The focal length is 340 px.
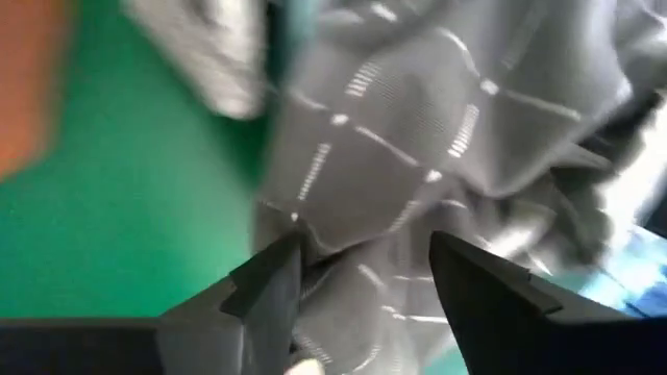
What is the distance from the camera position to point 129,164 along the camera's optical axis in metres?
0.15

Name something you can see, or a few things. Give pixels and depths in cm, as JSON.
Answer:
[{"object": "grey checked towel", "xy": [417, 136], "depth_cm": 10.8}]

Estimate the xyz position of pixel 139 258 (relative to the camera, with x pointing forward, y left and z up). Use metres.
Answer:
(0.180, 0.107, -0.037)

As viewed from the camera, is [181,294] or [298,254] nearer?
[298,254]

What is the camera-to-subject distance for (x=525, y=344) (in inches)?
2.48

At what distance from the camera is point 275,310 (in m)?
0.08

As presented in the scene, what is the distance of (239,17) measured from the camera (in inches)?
4.07

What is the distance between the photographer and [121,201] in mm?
162

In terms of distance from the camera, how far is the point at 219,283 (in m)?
0.07

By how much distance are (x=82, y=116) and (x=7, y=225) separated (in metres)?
0.06

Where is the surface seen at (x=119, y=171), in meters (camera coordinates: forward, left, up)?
(0.153, 0.100, 0.008)

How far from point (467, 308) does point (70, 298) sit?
19.5 centimetres

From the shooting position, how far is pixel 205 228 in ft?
0.63

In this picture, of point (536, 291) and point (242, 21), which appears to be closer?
point (536, 291)

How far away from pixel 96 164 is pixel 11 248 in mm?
55

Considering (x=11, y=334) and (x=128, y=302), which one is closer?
(x=11, y=334)

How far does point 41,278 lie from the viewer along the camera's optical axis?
0.16 meters

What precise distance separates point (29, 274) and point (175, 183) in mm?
78
